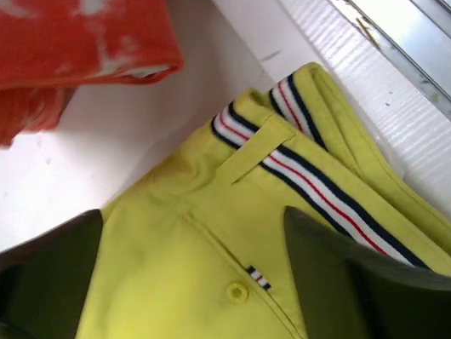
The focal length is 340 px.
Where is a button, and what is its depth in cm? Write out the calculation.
Position in the image: (236, 291)
Edges: (226, 292), (248, 292)
Apparent size = 248 - 226 = 22 px
True size ~ 1.5 cm
Distance from the camera = focal length * true size / apparent size = 340 * 1.5 / 22 = 23.2 cm
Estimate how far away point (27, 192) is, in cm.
36.1
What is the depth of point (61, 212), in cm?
34.0
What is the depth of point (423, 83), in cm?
18.4
